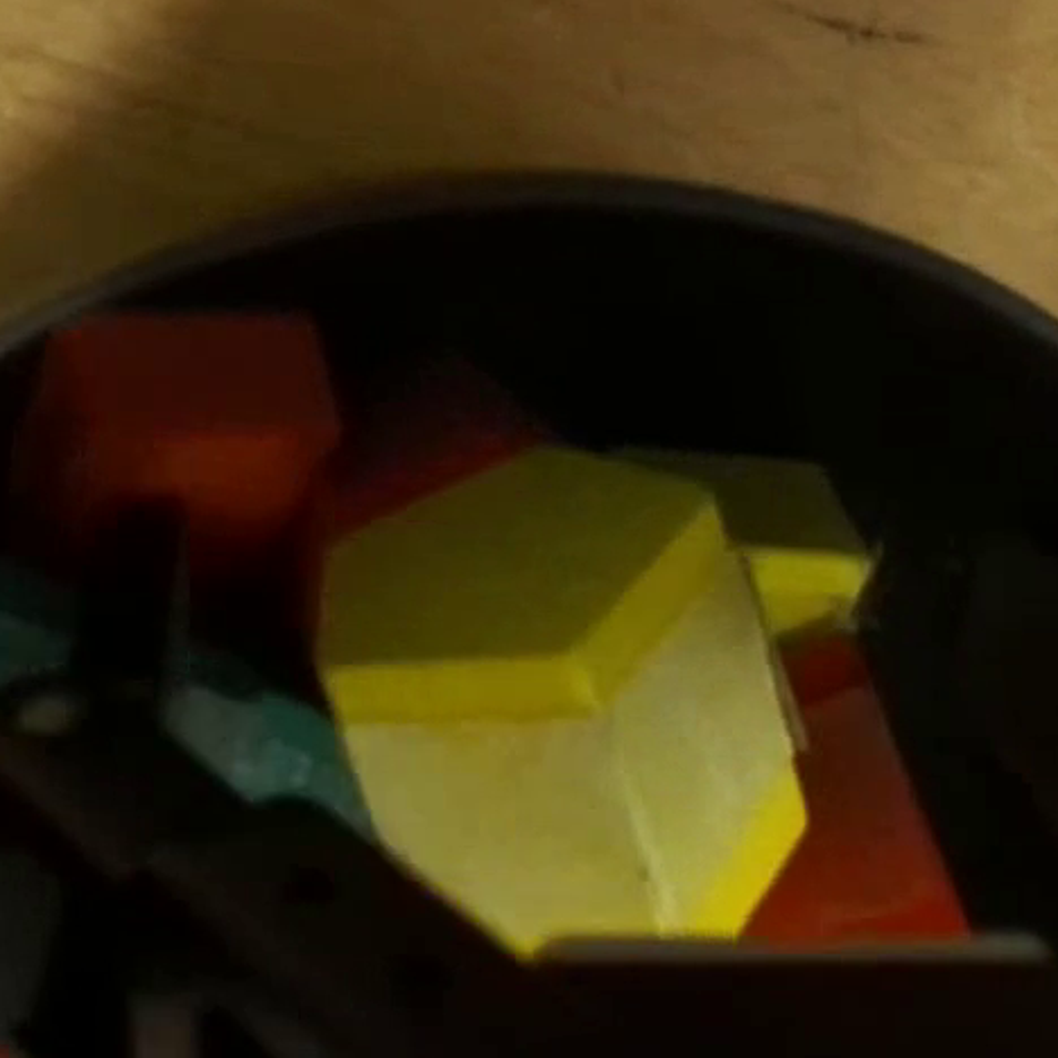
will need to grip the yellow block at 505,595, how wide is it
3.6 centimeters
